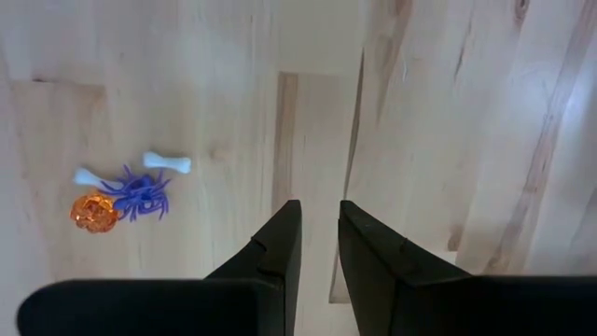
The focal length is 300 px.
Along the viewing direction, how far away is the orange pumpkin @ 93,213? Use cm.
16.4 cm.
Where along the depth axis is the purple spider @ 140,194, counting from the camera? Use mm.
166 mm.
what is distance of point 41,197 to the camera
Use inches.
6.6 in.
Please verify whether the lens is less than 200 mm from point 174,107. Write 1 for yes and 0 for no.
1
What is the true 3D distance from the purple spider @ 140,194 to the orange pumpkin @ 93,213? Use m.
0.027 m.
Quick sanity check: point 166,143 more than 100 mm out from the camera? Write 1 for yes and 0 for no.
1
